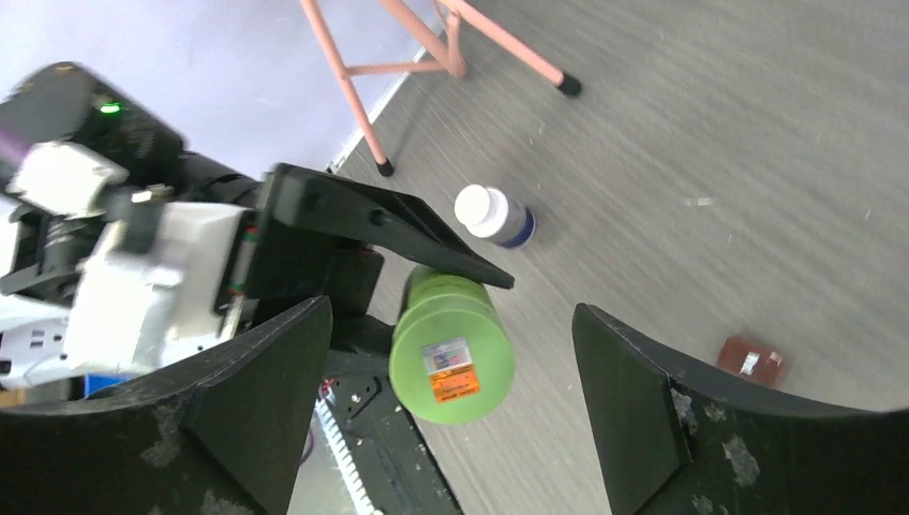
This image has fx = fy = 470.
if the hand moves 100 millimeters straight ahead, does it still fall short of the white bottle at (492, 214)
Yep.
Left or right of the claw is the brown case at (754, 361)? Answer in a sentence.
From the hand's current position, the brown case at (754, 361) is to the right.
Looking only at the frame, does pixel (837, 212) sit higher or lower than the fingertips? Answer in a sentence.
In the frame, pixel (837, 212) appears higher than the fingertips.
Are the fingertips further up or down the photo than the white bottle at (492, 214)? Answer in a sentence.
The fingertips are further down in the photo.
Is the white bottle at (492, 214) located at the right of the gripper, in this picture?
Yep.
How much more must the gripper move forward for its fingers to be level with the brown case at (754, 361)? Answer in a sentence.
The axial distance from the jaws to the brown case at (754, 361) is 76 millimeters.
